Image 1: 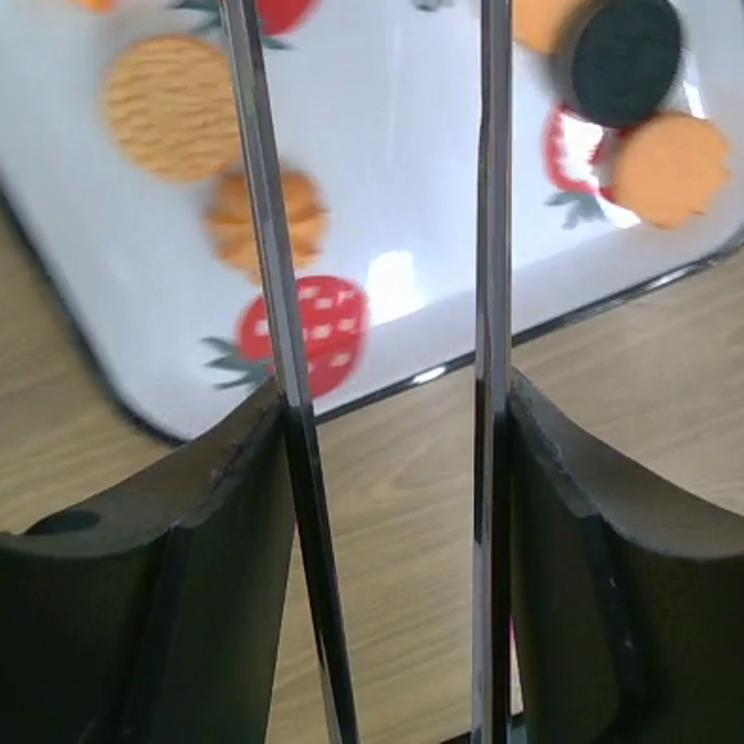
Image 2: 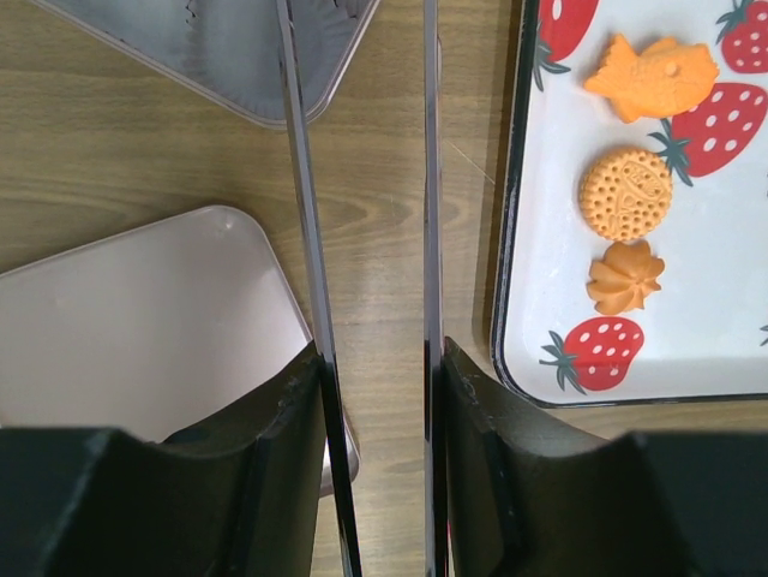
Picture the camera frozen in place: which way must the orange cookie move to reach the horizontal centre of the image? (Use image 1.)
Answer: right
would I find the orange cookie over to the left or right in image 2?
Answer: right
